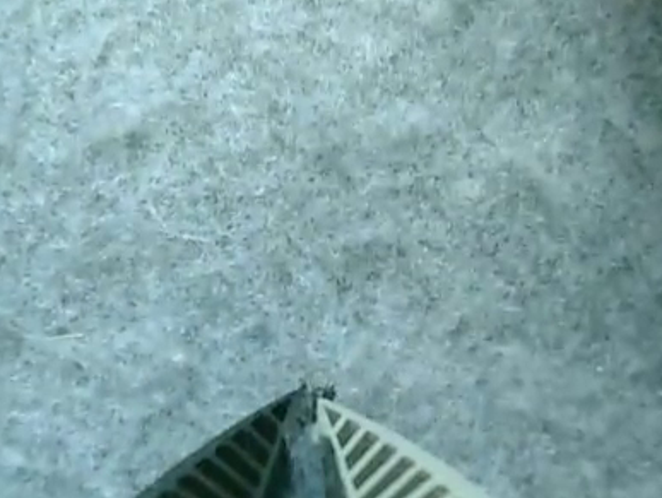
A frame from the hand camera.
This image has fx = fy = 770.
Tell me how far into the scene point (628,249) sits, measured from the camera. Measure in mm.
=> about 136 mm
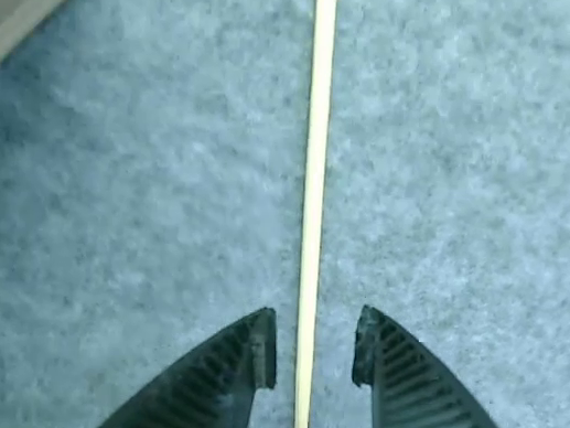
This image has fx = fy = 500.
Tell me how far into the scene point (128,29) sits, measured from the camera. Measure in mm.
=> about 151 mm
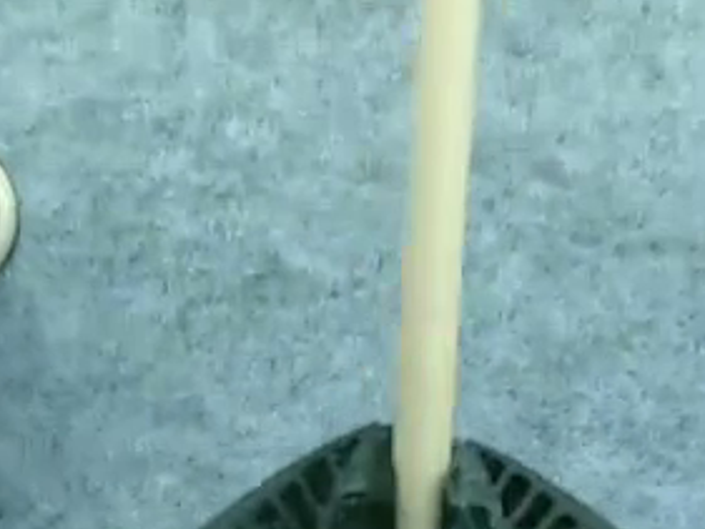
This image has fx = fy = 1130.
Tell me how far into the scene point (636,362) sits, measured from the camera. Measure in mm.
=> about 245 mm
